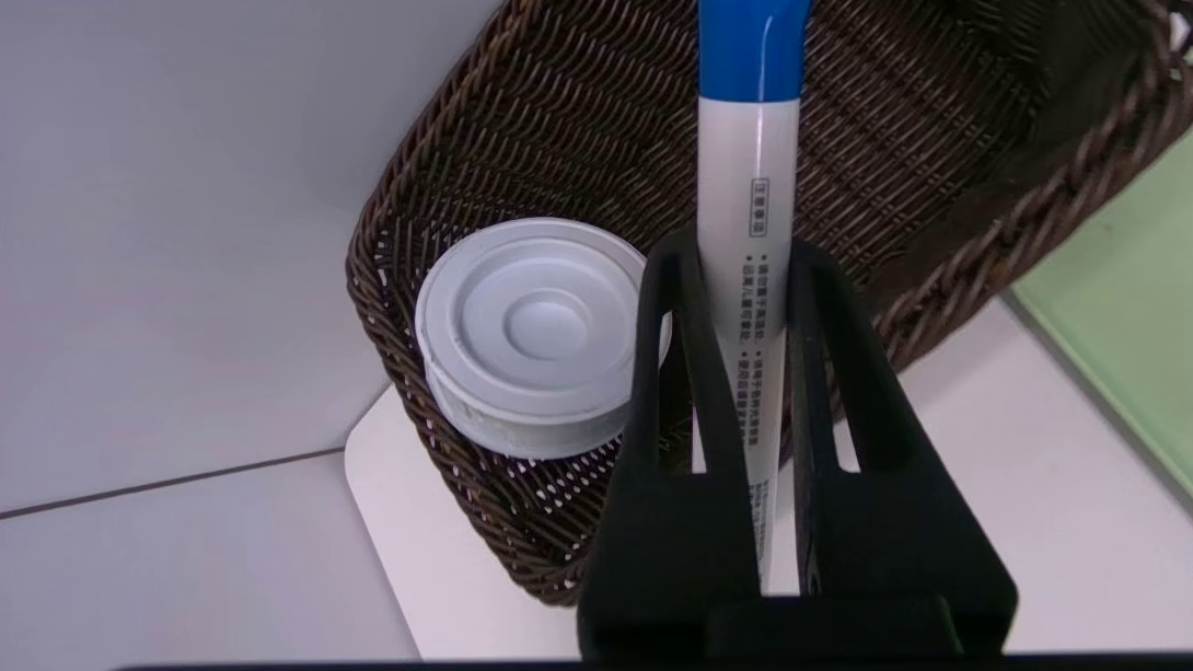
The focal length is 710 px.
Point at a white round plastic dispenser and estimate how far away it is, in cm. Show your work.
Pixel: (531, 291)
Edge pixels: (511, 456), (538, 218)
Span in pixels = √((538 - 511)² + (456 - 218)²) = 240 px
Physical span ≈ 11.0 cm
Distance from the camera = focal length × physical span / span in pixels = 710 × 11.0 / 240 = 32.5 cm
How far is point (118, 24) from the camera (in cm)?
21.5
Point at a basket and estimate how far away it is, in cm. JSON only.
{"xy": [1017, 32], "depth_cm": 25.1}
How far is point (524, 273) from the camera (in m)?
0.320
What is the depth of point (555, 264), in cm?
32.5
